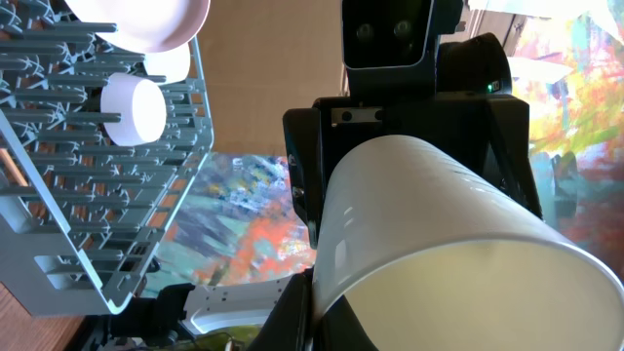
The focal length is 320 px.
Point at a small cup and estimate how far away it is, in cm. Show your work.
Location: (133, 97)
Edge pixels: (133, 76), (133, 145)
Size in pixels = 145 - 76 = 69 px
Physical size ≈ 10.3 cm
Distance = focal length × physical size / size in pixels = 320 × 10.3 / 69 = 47.8 cm
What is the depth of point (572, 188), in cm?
102.0
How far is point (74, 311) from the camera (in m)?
0.402
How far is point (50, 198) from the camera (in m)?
0.305
